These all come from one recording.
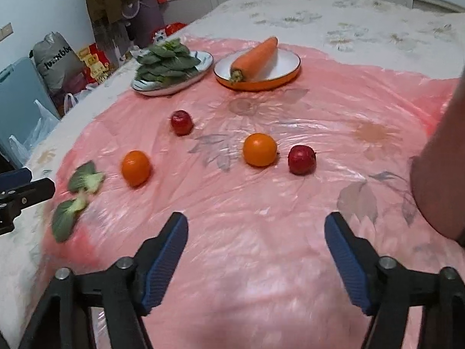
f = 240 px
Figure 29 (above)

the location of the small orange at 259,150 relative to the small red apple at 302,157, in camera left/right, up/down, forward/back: 2 inches to the left, 0 inches up and 1 inch forward
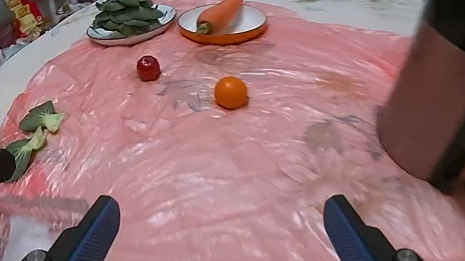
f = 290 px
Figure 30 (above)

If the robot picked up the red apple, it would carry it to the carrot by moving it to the right in the frame.
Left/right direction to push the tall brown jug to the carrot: left.
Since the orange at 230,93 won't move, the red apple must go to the right in the image to meet it.
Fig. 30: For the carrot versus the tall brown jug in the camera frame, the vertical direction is up.
